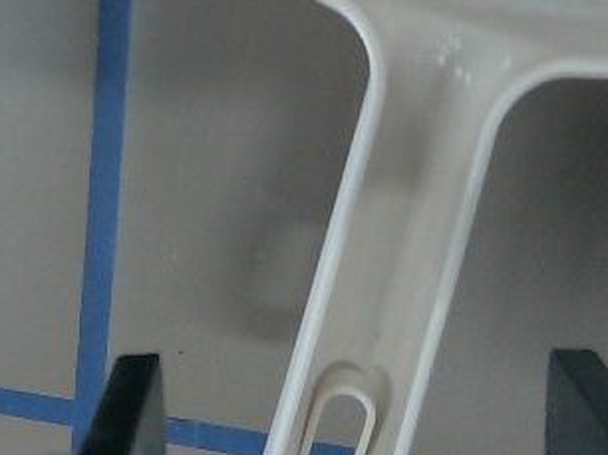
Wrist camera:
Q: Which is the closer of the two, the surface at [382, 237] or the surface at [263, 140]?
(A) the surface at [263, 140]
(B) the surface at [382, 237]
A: B
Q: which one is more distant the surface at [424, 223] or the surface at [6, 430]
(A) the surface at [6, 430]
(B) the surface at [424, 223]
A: A
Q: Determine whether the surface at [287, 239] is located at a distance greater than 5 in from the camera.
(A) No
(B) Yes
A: B
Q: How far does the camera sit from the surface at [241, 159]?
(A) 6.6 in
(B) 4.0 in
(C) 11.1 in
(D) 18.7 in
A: C
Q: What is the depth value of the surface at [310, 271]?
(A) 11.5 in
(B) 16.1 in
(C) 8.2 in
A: A
